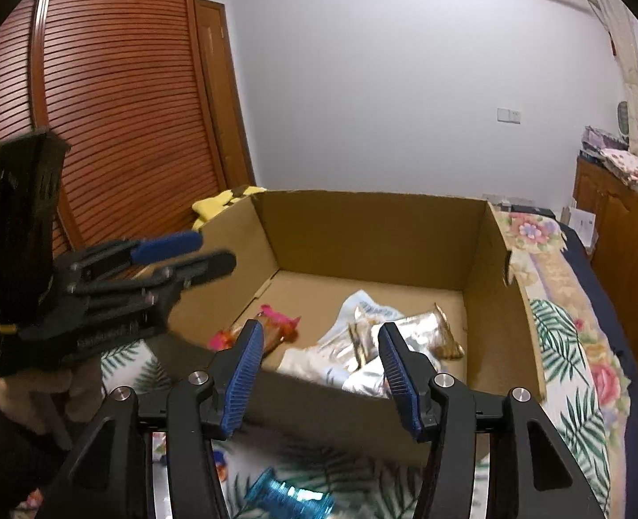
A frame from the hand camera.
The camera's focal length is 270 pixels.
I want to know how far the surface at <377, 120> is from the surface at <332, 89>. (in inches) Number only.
15.1
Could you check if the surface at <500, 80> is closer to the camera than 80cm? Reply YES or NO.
NO
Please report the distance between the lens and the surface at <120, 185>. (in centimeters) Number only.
67.5
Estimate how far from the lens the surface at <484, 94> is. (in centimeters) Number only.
126.6
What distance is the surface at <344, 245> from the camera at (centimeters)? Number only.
34.9
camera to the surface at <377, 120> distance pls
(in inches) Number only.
65.0
